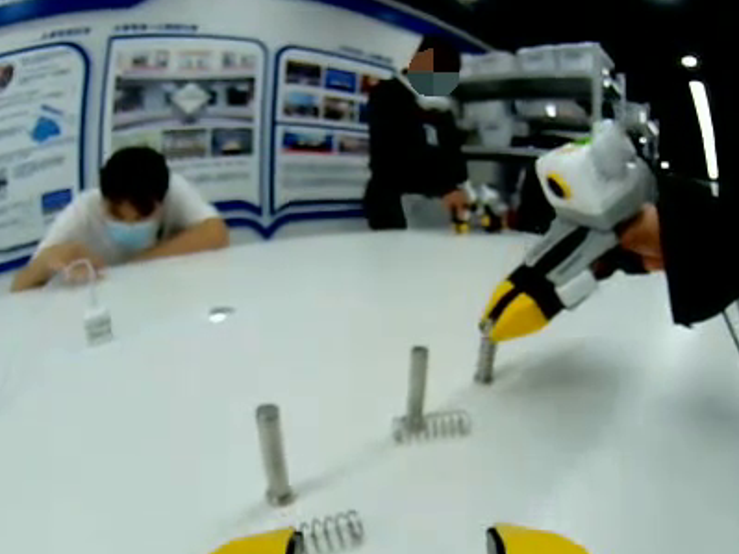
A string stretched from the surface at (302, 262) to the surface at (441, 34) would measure 121.4 inches.
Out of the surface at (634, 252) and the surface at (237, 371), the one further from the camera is the surface at (237, 371).
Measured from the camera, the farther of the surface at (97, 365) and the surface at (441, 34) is the surface at (441, 34).
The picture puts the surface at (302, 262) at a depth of 32.8 inches.
